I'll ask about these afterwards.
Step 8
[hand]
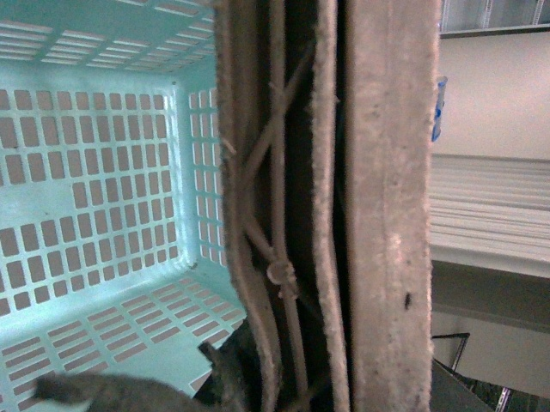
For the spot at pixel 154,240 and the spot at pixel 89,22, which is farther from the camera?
The spot at pixel 154,240.

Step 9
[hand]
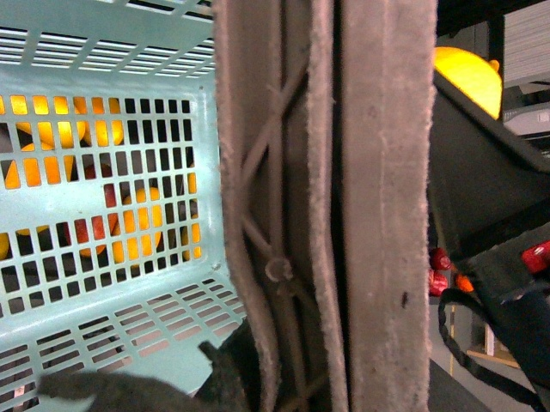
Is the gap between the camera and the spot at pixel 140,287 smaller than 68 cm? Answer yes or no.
Yes.

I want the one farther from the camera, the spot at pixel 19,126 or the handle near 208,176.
The handle near 208,176.

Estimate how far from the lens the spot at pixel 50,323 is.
29.6 cm.

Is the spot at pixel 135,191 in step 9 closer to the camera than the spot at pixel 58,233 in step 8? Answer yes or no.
No.

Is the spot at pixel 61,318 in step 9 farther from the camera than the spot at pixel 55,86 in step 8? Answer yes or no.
Yes.

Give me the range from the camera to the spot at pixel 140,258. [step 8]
34.1 cm.

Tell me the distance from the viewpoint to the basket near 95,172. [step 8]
29.4 cm.

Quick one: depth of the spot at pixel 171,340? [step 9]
28.0 cm.

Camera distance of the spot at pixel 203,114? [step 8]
31.5 cm.

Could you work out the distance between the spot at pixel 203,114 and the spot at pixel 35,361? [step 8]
23.9 cm.

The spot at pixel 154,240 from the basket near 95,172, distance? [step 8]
8.9 cm.

